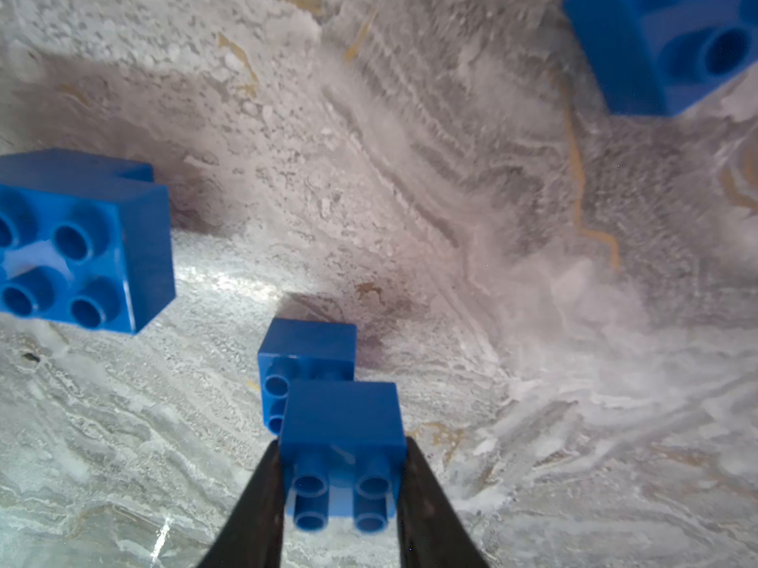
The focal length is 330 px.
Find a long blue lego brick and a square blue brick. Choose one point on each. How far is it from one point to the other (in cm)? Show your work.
Long blue lego brick: at (25, 234), depth ≈ 6.9 cm
Square blue brick: at (341, 440), depth ≈ 8.3 cm
Offset across the image ≈ 8.2 cm
Depth offset = 8.3 - 6.9 = 1.4 cm
Distance = sqrt(offset across the image^2 + depth offset^2) = sqrt(8.2^2 + 1.4^2) = 8.3 cm
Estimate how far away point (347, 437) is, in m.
0.084
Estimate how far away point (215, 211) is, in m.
0.107
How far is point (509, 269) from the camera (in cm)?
10.7
